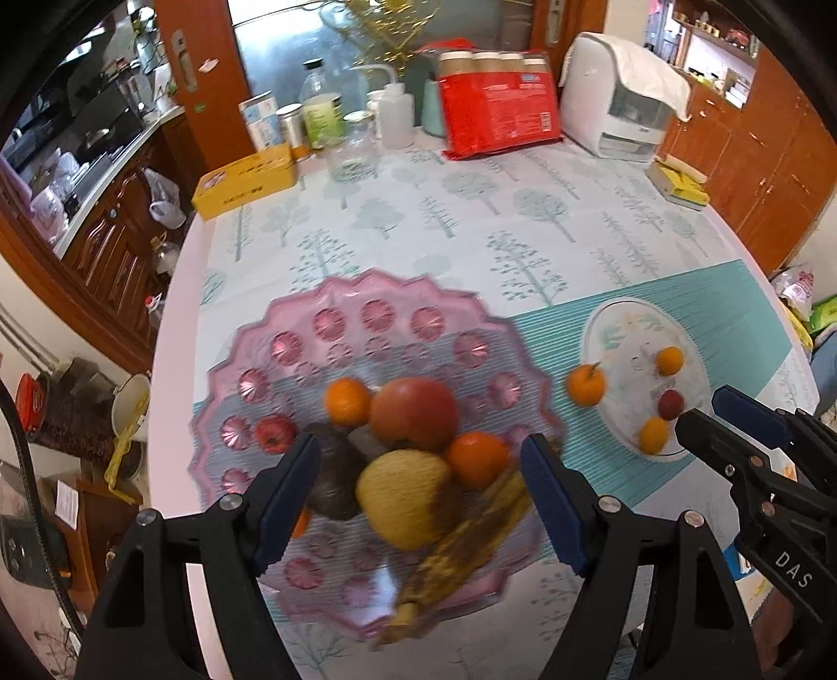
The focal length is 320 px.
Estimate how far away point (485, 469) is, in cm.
19.5
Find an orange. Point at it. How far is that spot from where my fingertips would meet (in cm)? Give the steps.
Where the fingertips would meet: pixel (416, 438), depth: about 13.1 cm
Orange: pixel (477, 456), depth: about 19.9 cm
Forward = object depth - fingertip depth = 19.9 - 13.1 = 6.8 cm
Right of the fingertips: about 4.0 cm
Down from the fingertips: about 3.1 cm
Distance = sqrt(forward^2 + right^2 + down^2) = sqrt(6.8^2 + 4.0^2 + 3.1^2) = 8.5 cm
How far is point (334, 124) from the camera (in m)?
0.438
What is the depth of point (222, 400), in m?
0.226
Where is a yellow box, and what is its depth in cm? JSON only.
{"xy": [257, 176], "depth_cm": 41.4}
